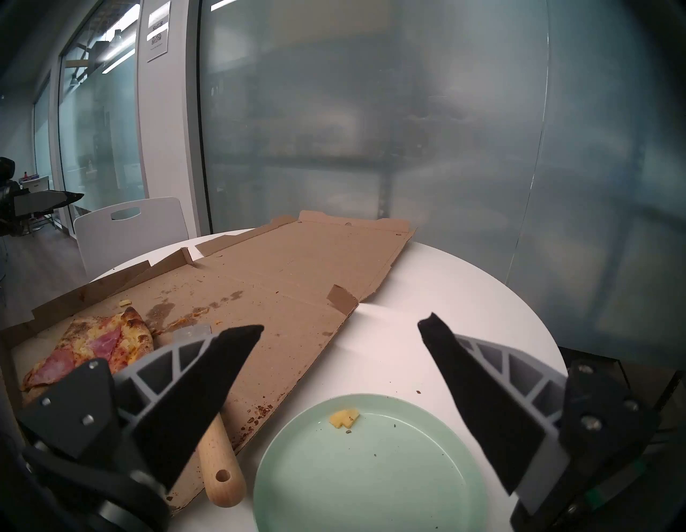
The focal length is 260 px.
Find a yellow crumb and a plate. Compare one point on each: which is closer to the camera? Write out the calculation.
Yellow crumb: at (344, 417), depth: about 25.0 cm
Plate: at (371, 476), depth: about 20.1 cm
Comparison: 20.1 < 25.0
Answer: plate
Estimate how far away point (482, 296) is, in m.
0.500
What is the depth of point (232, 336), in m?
0.089
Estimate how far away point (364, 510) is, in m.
0.174
